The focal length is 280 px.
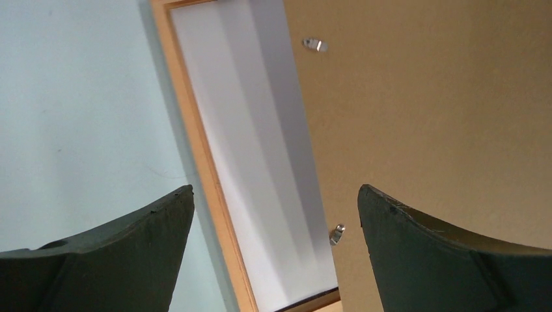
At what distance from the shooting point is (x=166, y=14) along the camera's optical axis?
0.346 meters

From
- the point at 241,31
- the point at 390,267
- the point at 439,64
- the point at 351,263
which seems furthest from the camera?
the point at 241,31

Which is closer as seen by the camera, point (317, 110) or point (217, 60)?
point (317, 110)

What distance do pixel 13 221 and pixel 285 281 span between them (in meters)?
0.318

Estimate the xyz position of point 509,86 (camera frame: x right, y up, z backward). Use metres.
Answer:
(0.195, 0.059, -0.233)

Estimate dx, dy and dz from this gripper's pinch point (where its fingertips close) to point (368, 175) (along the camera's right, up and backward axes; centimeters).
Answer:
(8.4, 0.2, -10.8)

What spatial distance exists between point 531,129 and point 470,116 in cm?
4.7

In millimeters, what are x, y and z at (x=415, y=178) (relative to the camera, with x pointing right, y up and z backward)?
(122, -20, -248)

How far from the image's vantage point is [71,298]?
62 millimetres

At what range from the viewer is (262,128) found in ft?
1.177

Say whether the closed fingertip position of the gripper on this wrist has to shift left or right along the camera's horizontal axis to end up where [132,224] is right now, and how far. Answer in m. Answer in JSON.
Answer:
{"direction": "left", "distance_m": 0.046}

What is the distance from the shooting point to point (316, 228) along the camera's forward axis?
35.6cm

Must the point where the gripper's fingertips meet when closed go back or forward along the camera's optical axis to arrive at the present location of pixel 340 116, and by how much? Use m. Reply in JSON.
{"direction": "forward", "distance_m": 0.109}

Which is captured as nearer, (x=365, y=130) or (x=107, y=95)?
(x=365, y=130)

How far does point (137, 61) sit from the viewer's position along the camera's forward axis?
0.346 metres

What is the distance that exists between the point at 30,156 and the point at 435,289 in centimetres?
41.0

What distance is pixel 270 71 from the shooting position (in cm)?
36.8

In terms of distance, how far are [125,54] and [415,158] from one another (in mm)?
350

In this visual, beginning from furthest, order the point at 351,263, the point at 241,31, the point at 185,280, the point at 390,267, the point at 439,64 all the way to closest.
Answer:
the point at 241,31 > the point at 185,280 > the point at 351,263 > the point at 439,64 > the point at 390,267

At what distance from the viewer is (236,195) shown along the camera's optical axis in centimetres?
34.7

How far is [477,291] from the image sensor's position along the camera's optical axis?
6.0 centimetres

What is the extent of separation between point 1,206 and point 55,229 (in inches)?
2.41

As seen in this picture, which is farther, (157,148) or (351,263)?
(157,148)

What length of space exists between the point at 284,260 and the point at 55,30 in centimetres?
39.6

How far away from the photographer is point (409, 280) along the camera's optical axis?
91 millimetres

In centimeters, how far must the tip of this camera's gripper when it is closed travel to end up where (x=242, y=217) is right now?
20.8

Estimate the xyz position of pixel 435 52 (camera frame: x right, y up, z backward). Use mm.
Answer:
(138, 90, -242)
